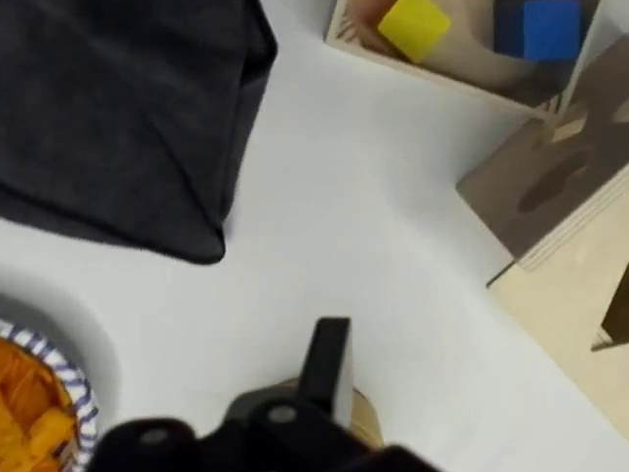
Test: the yellow block at (x=414, y=24) width greater than 2 cm? Yes or no?
=> yes
Can you measure the yellow block at (x=414, y=24) to the blue block at (x=536, y=19)? Roughly is fine.
=> 7 cm
Tell me the distance from the camera to the yellow block at (x=414, y=24). Roughly is fine.
=> 39 cm
Looking at this photo, what's the depth of the blue block at (x=536, y=19)? Roughly is fine.
=> 37 cm
